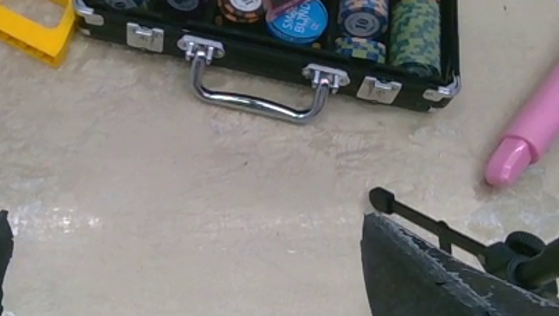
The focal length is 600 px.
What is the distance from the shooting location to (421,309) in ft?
0.363

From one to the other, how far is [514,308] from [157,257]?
32.5 cm

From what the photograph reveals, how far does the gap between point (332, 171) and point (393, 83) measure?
79mm

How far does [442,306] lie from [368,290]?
4.5 centimetres

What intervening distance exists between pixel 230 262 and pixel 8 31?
0.793 ft

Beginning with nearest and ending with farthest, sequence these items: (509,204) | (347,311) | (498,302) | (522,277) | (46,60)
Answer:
(498,302) < (522,277) < (347,311) < (46,60) < (509,204)

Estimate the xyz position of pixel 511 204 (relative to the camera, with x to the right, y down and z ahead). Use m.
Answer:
(0.172, 0.034, 0.467)

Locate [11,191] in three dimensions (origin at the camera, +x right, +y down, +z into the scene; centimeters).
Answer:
(-18.3, 2.3, 39.0)

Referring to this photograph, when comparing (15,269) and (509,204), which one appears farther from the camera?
(509,204)

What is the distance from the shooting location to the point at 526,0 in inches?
22.54

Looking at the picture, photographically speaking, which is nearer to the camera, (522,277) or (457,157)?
(522,277)

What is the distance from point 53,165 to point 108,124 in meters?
0.051

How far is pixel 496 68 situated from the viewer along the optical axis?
0.526 meters

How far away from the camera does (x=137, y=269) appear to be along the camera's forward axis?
1.265 feet

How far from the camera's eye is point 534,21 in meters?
0.563

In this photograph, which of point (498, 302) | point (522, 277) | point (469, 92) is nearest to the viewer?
point (498, 302)

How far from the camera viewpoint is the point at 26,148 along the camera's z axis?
40.6cm

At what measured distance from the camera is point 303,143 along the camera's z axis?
454 millimetres

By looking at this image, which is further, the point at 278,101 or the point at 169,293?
the point at 278,101

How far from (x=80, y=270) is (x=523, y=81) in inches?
15.45

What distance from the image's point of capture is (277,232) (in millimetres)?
417

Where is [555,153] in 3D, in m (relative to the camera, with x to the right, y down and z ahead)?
(0.218, -0.005, 0.497)

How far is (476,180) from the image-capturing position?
1.542 ft
